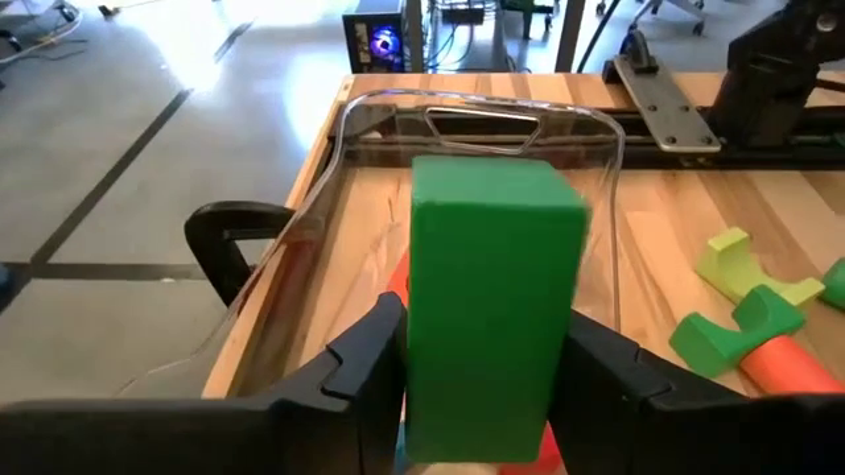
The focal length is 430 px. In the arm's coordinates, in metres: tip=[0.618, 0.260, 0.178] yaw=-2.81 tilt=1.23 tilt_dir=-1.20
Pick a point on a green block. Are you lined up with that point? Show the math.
Green block: at (495, 297)
Spot straight below the gripper: (466, 316)
Offset right in the picture ≈ 0.006 m
Offset up in the picture ≈ -0.020 m (measured in the arm's xy plane; from this camera angle, the point appears above the landing spot)
Picture right, in the arm's axes = (cos(yaw), sin(yaw)) = (cos(-2.81), sin(-2.81)) = (-0.946, -0.326)
Picture up, in the arm's axes = (-sin(yaw), cos(yaw)) = (0.326, -0.946)
Move = offset right × picture right + offset up × picture up = 0.006 × (-0.946, -0.326) + (-0.020) × (0.326, -0.946) = (-0.012, 0.017) m
Goal = tip + move = (0.618, 0.260) + (-0.012, 0.017) = (0.606, 0.277) m
Length of the move = √((-0.012)² + 0.017²) = 0.021 m
Lined up (within 0.02 m)? 0.021 ≥ 0.02, so no
